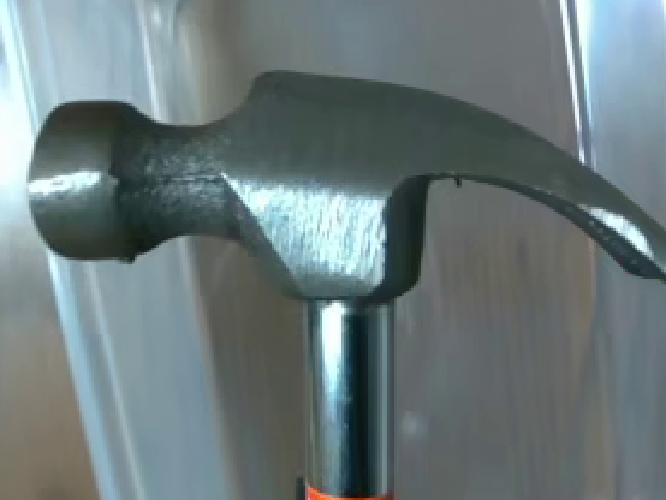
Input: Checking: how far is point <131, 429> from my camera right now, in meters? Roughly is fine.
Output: About 0.33 meters
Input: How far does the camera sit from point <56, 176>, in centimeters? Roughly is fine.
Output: About 8 centimeters
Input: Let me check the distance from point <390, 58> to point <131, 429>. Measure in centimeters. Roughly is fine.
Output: About 19 centimeters
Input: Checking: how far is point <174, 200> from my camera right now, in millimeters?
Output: About 78 millimeters
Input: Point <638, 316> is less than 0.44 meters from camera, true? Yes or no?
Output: Yes
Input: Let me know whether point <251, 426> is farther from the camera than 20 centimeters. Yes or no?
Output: Yes
